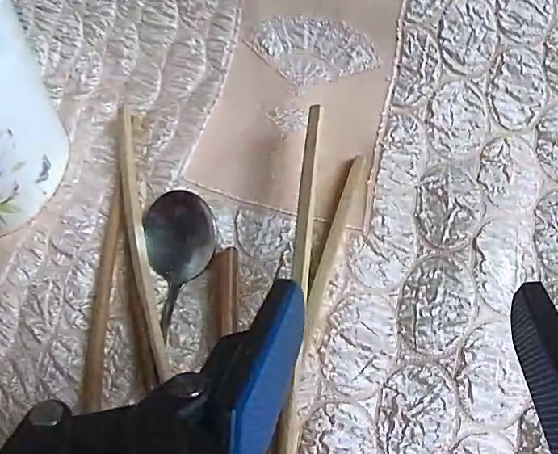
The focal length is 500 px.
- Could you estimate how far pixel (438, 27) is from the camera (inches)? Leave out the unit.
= 9.1
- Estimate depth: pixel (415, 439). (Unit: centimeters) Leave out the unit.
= 17.1
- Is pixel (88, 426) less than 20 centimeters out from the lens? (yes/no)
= Yes
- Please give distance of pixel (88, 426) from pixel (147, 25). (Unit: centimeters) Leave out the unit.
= 27.6
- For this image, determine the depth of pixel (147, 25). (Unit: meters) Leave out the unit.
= 0.298
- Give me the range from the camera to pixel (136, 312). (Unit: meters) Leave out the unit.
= 0.225
